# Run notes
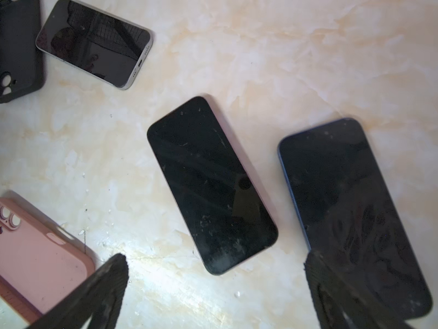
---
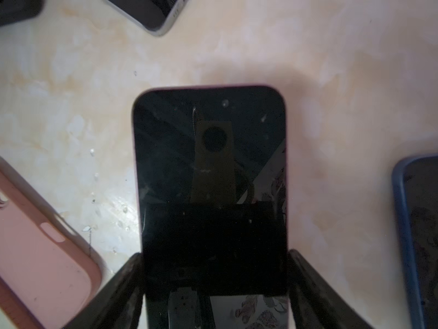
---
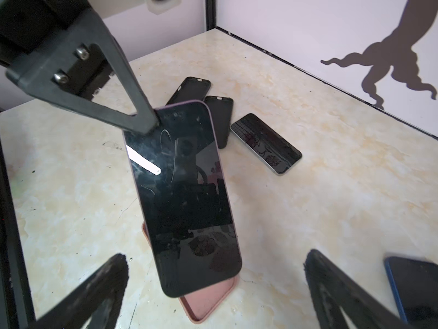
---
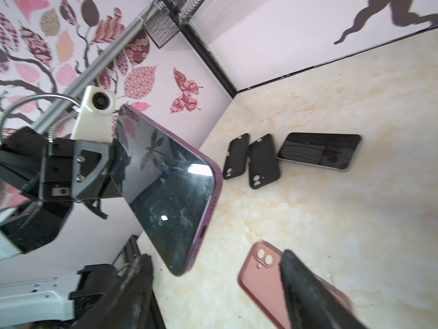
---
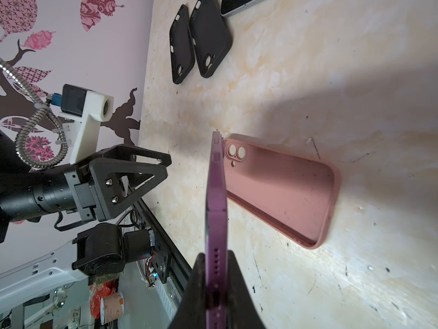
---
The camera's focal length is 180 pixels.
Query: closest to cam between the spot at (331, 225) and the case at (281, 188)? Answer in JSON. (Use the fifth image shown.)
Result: {"value": "spot at (331, 225)"}
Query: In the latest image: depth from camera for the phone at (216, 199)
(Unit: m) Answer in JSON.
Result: {"value_m": 0.068}
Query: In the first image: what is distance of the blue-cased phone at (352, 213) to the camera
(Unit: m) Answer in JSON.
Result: {"value_m": 0.151}
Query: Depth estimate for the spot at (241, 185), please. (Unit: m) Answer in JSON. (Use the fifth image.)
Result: {"value_m": 0.241}
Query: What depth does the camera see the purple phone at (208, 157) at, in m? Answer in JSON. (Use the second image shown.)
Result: {"value_m": 0.083}
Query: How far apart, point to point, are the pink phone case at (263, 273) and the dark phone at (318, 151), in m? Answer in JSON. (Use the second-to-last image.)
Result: {"value_m": 0.225}
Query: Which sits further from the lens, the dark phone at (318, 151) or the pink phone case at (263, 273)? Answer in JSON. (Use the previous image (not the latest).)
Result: {"value": "dark phone"}
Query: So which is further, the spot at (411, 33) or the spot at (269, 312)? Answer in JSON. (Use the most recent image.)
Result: {"value": "spot at (269, 312)"}
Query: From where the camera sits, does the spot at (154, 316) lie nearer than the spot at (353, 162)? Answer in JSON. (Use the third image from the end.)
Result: {"value": true}
